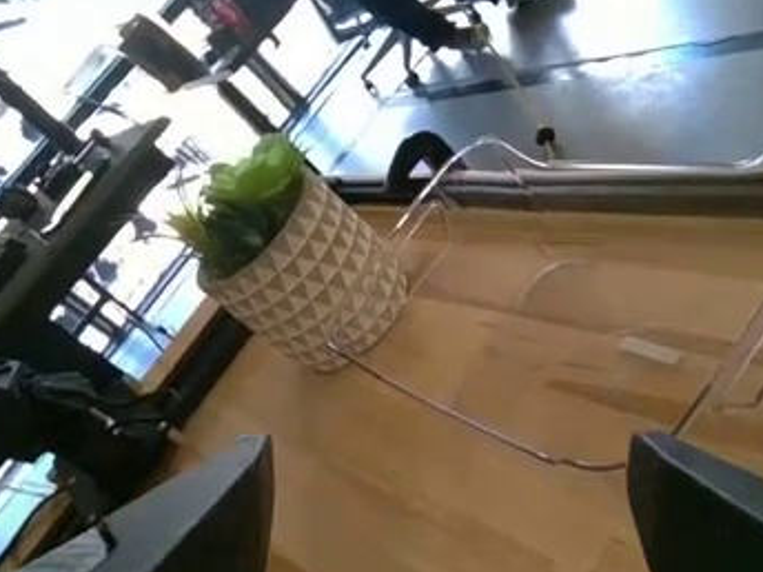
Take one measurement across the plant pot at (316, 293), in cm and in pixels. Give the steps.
Physical span ≈ 12.4 cm
Edge pixels: (260, 334), (369, 226)
Apparent span = √((369 − 260)² + (334 − 226)²) = 153 px
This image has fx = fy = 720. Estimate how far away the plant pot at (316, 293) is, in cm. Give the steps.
Depth = focal length × physical span / apparent span = 720 × 12.4 / 153 = 58.4 cm
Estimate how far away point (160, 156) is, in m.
1.084
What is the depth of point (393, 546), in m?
0.446
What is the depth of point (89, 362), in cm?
106.1
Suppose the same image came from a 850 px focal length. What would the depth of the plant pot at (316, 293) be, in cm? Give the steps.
Depth = focal length × physical span / apparent span = 850 × 12.4 / 153 = 68.9 cm
